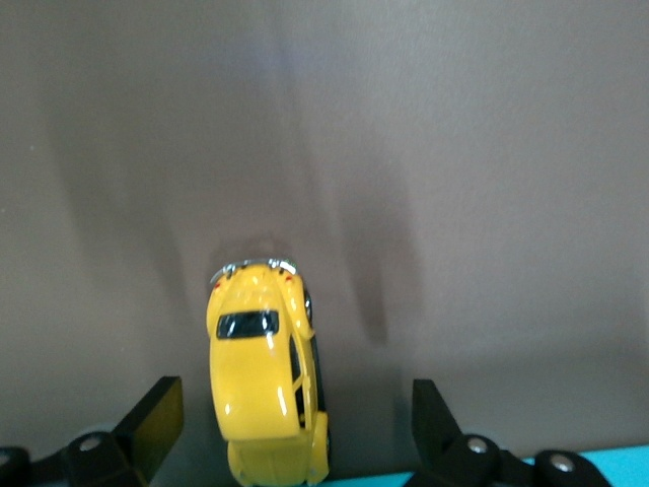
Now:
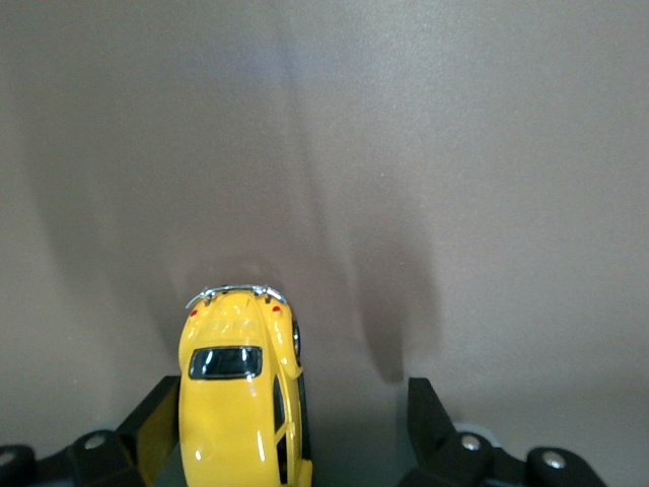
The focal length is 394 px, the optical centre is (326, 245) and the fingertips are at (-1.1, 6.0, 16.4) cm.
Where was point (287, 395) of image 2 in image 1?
[302, 352]
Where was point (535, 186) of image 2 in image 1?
[528, 168]
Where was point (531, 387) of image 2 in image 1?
[526, 349]
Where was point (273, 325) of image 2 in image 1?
[286, 292]
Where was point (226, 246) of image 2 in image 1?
[242, 225]
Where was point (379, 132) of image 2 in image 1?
[386, 124]
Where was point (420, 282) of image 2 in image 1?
[422, 257]
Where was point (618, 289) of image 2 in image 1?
[605, 260]
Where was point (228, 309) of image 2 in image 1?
[247, 281]
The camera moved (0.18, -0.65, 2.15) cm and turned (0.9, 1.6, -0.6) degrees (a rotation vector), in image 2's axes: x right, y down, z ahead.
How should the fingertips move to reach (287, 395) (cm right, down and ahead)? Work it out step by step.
Match in image 1: (302, 352)
Lens distortion: small
Corrected for the turn = (302, 352) rotated by (-0.9, -1.6, 0.6) degrees = (290, 359)
Shift in y = 359 − 395 = -36 px
Pixels from centre = 359 − 245 = 114 px
Depth = (focal length × move down − pixels from centre × move ahead) ÷ shift = (394 × (-0.65) − 114 × 2.15) ÷ (-36) = (-256.1 − 245.1) ÷ (-36) = -501.2 ÷ (-36) = 13.9 cm
Right of the camera = (x − centre x) × depth ÷ focal length = (287 − 326) × 13.9 ÷ 394 = -1.4 cm
Down from the camera = (y − centre y) × depth ÷ focal length = (395 − 245) × 13.9 ÷ 394 = 5.3 cm
From the fingertips = (right, down, depth) − fingertips = (-1.4, 5.3, 13.9) − (-1.1, 6.0, 16.4) = (-0.3, -0.7, -2.5) cm
Is that point where the fingertips would close? yes
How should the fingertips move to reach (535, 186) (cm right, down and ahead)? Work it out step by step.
Match in image 1: (528, 168)
Lens distortion: small
Corrected for the turn = (528, 168) rotated by (-0.9, -1.6, 0.6) degrees = (514, 177)
Shift in x = 514 − 535 = -21 px
Pixels from centre = 514 − 326 = 188 px
Depth = (focal length × move right − pixels from centre × move ahead) ÷ shift = (394 × 0.18 − 188 × 2.15) ÷ (-21) = (70.92 − 404.2) ÷ (-21) = -333.28 ÷ (-21) = 15.9 cm
Right of the camera = (x − centre x) × depth ÷ focal length = (535 − 326) × 15.9 ÷ 394 = 8.4 cm
Down from the camera = (y − centre y) × depth ÷ focal length = (186 − 245) × 15.9 ÷ 394 = -2.4 cm
From the fingertips = (right, down, depth) − fingertips = (8.4, -2.4, 15.9) − (-1.1, 6.0, 16.4) = (9.5, -8.4, -0.5) cm
Is that point where the fingertips would close? no
